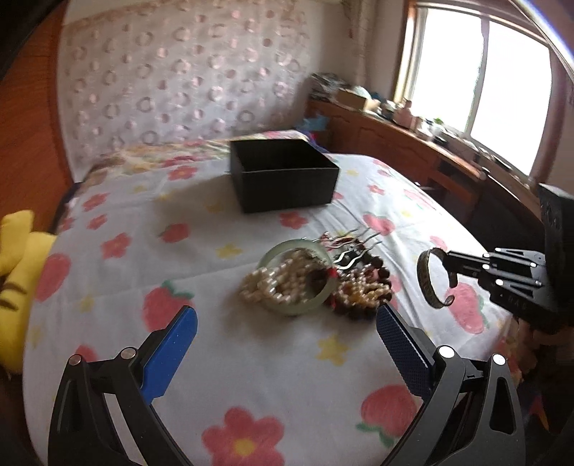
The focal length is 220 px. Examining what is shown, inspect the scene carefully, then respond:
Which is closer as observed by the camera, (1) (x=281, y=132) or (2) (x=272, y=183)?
(2) (x=272, y=183)

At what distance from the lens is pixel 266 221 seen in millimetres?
263

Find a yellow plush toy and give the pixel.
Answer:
(18, 273)

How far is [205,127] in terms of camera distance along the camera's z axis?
173.9cm

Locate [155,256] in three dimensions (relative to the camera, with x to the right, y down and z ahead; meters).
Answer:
(-0.138, 0.014, 0.202)

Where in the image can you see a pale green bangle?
(298, 278)

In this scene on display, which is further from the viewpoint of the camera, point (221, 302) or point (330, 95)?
point (330, 95)

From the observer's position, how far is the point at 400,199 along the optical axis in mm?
357

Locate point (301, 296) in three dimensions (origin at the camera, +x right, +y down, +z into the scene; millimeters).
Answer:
(13, 44, 182)

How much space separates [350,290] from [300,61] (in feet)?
7.557

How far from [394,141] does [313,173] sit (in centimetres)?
140.6

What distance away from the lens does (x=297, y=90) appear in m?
1.831

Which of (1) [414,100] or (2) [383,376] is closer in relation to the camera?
(2) [383,376]

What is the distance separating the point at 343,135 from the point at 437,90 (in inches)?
39.90

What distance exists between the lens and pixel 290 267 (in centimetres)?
19.4

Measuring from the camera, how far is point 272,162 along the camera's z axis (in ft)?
1.159

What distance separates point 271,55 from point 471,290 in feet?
7.265

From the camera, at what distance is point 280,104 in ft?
6.100

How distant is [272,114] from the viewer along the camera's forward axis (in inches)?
75.06
